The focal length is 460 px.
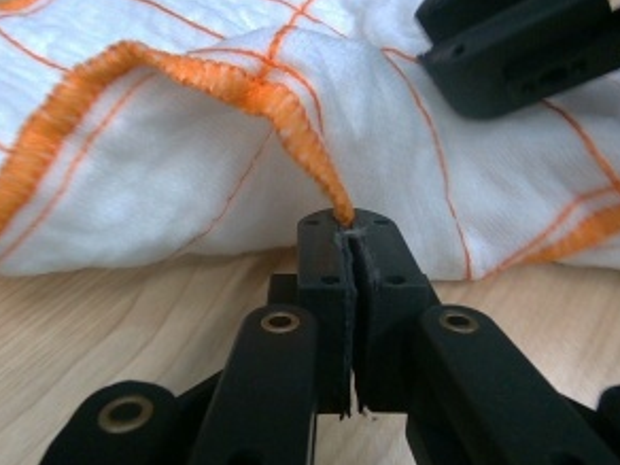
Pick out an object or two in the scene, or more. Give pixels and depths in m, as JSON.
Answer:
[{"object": "cloth", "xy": [168, 179], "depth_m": 0.108}]

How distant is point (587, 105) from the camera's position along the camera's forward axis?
12.8 cm

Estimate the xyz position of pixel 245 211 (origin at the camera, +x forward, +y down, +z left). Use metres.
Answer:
(0.115, -0.005, 0.016)

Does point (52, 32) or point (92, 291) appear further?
point (52, 32)

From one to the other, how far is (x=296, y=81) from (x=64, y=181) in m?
0.056

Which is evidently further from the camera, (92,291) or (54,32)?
(54,32)

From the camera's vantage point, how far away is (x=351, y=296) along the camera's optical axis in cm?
7.9

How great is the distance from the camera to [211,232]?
117 mm

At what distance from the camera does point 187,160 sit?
106 millimetres

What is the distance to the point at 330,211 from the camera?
0.100m

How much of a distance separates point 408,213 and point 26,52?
0.148 m

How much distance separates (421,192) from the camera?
0.381 ft

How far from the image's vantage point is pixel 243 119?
0.101 m

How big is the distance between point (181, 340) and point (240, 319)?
0.016 metres

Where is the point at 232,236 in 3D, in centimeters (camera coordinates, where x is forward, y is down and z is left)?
(11.9, 0.1, 2.0)

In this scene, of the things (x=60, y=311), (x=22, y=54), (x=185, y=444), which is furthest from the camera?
(x=22, y=54)

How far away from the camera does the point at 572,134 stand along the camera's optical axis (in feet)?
0.400
